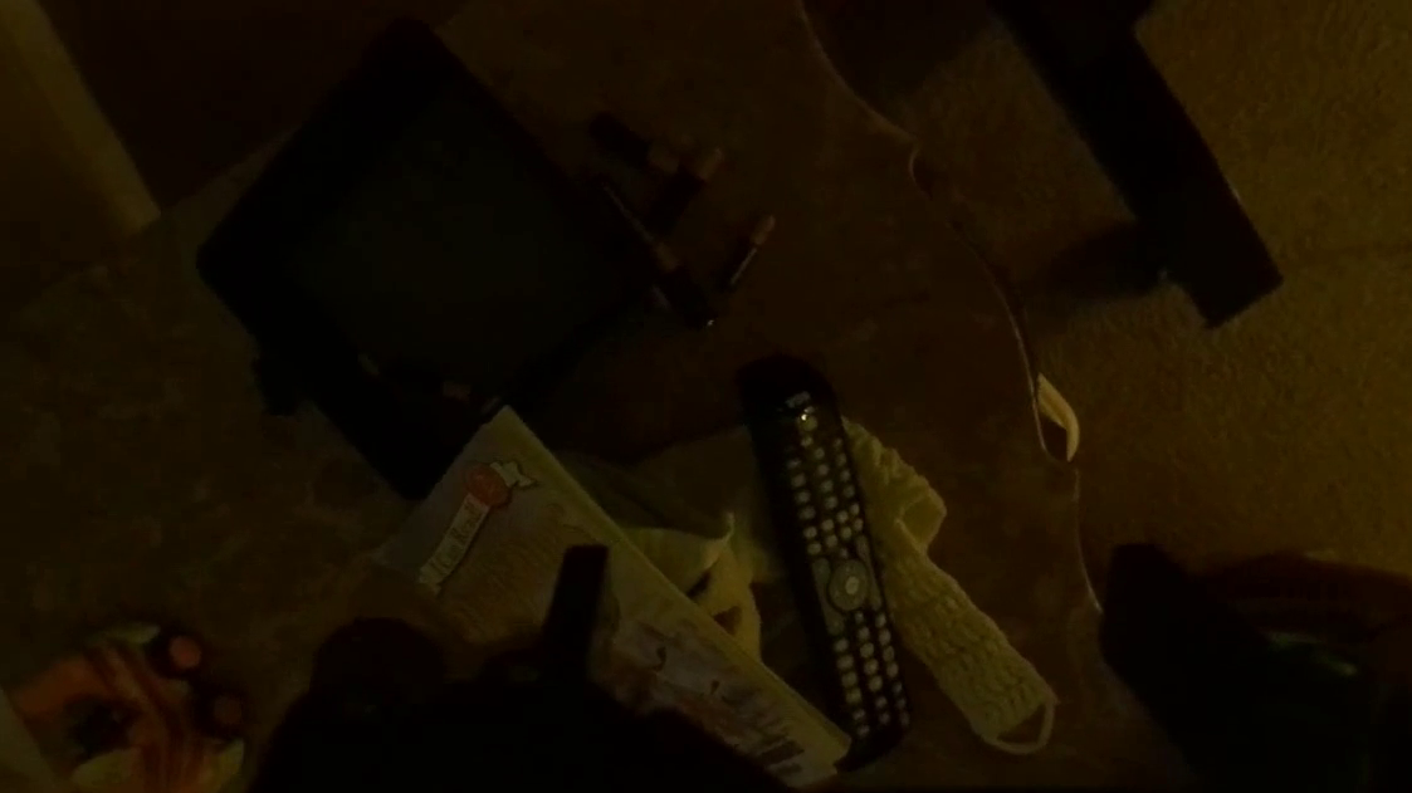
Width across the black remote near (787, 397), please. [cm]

Roughly 4.6 cm.

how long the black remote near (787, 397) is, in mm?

Roughly 206 mm.

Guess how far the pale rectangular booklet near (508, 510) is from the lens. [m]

Roughly 0.442 m.

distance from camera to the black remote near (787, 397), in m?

Roughly 0.431 m.

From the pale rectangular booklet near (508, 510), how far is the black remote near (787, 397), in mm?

Roughly 143 mm.

